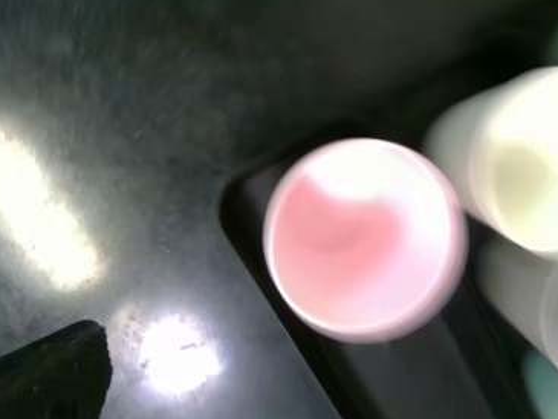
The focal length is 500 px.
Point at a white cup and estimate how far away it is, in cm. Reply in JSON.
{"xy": [540, 149], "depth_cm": 21.8}
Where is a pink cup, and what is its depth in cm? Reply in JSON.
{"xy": [375, 292], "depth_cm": 21.1}
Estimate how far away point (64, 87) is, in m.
0.241
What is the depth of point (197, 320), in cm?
27.2
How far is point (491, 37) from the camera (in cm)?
28.4
